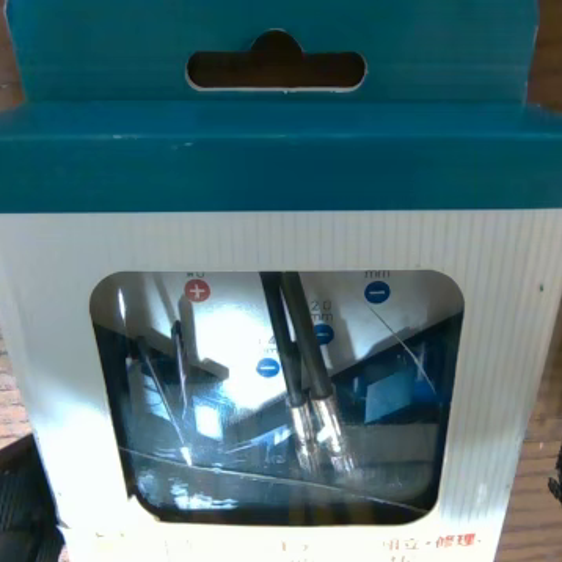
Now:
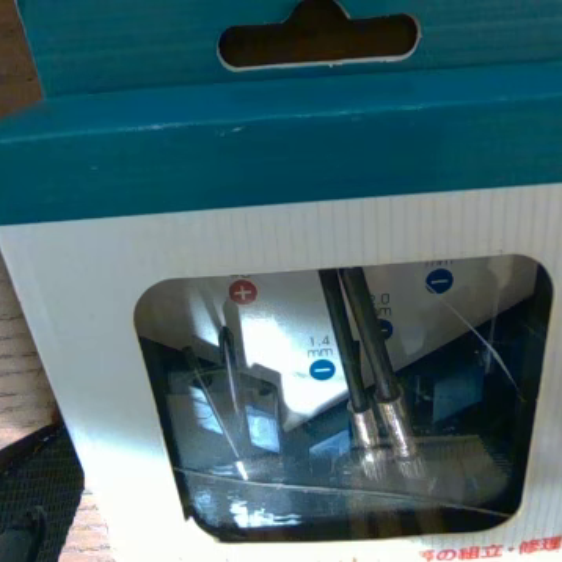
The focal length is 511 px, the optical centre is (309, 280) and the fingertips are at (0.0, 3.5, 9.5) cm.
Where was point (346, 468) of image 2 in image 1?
[279, 458]
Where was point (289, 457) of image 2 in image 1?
[229, 445]
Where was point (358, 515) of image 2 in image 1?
[295, 503]
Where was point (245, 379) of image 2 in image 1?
[194, 371]
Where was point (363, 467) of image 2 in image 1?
[298, 459]
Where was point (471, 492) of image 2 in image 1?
[395, 488]
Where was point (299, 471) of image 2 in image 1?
[236, 458]
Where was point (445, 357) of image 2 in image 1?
[378, 362]
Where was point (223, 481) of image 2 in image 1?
[166, 463]
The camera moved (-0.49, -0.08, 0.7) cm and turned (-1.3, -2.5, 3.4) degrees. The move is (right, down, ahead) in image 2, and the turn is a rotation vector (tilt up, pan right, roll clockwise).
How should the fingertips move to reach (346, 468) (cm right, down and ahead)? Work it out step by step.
Same point in image 1: (279, 458)
Lens distortion: small
Without the rotation = (279, 458) rotated by (1.3, 2.5, -3.4) degrees = (312, 446)
Parallax in x = 312 - 346 = -34 px
Pixels from centre = 312 - 309 = 3 px
Depth = (focal length × move right - pixels from centre × move ahead) / parallax = (511 × (-0.49) - 3 × 0.7) / (-34) = (-250.39 - 2.1) / (-34) = -252.49 / (-34) = 7.4 cm
Right of the camera = (x - centre x) × depth / focal length = (346 - 309) × 7.4 / 511 = 0.5 cm
Down from the camera = (y - centre y) × depth / focal length = (468 - 280) × 7.4 / 511 = 2.7 cm
From the fingertips = (right, down, depth) - fingertips = (0.5, 2.7, 7.4) - (0.0, 3.5, 9.5) = (0.5, -0.8, -2.1) cm
Between the fingers? maybe
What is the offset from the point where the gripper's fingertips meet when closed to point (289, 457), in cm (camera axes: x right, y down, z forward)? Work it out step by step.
Same point in image 1: (229, 445)
Lens distortion: small
Without the rotation = (229, 445) rotated by (1.3, 2.5, -3.4) degrees = (262, 435)
Parallax in x = 262 - 289 = -27 px
Pixels from centre = 262 - 309 = -47 px
Depth = (focal length × move right - pixels from centre × move ahead) / parallax = (511 × (-0.49) - (-47) × 0.7) / (-27) = (-250.39 - (-32.9)) / (-27) = -217.49 / (-27) = 8.1 cm
Right of the camera = (x - centre x) × depth / focal length = (289 - 309) × 8.1 / 511 = -0.3 cm
Down from the camera = (y - centre y) × depth / focal length = (457 - 280) × 8.1 / 511 = 2.8 cm
From the fingertips = (right, down, depth) - fingertips = (-0.3, 2.8, 8.1) - (0.0, 3.5, 9.5) = (-0.3, -0.7, -1.4) cm
Between the fingers? maybe
